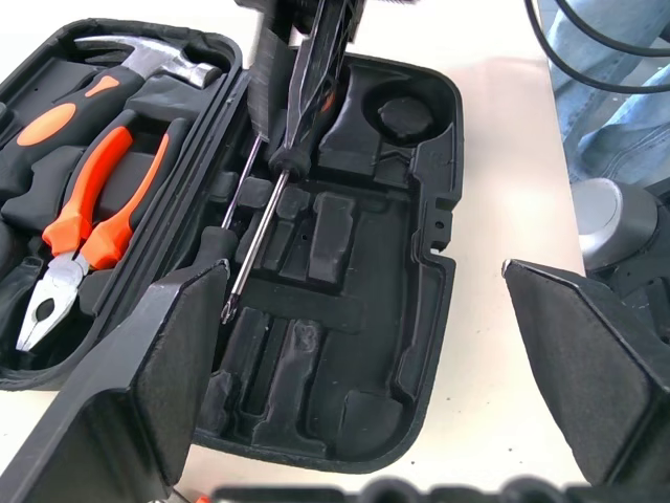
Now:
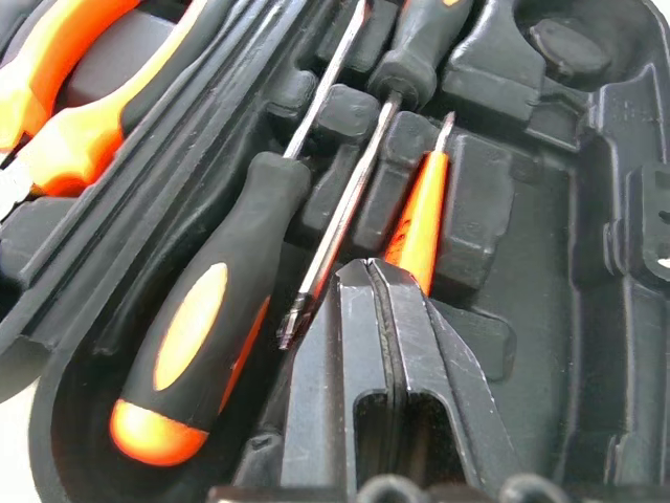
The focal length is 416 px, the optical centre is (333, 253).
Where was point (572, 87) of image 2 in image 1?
[403, 146]
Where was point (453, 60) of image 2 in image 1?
[320, 146]
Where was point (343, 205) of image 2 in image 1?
[252, 248]
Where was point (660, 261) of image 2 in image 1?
[432, 251]
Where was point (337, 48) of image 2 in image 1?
[251, 151]
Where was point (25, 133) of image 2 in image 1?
[82, 238]
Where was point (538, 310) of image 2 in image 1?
[382, 290]
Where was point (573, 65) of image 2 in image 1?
[405, 130]
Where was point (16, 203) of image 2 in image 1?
[83, 276]
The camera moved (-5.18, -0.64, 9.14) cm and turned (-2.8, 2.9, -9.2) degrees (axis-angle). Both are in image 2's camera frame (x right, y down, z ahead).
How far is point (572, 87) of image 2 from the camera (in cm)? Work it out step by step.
Match in image 1: (403, 146)
Lens distortion: small
Without the rotation = (403, 146) rotated by (2.8, -2.9, 9.2) degrees = (400, 136)
Shift in x = 400 − 572 = -172 px
Pixels from centre = 400 − 333 = 67 px
Depth = (focal length × move right − pixels from centre × move ahead) / shift = (416 × (-5.18) − 67 × 9.14) / (-172) = (-2154.88 − 612.38) / (-172) = -2767.26 / (-172) = 16.1 cm
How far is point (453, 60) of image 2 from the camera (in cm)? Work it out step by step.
Match in image 1: (320, 146)
Lens distortion: small
Without the rotation = (320, 146) rotated by (2.8, -2.9, 9.2) degrees = (318, 121)
Shift in x = 318 − 453 = -135 px
Pixels from centre = 318 − 333 = -15 px
Depth = (focal length × move right − pixels from centre × move ahead) / shift = (416 × (-5.18) − (-15) × 9.14) / (-135) = (-2154.88 − (-137.1)) / (-135) = -2017.78 / (-135) = 14.9 cm
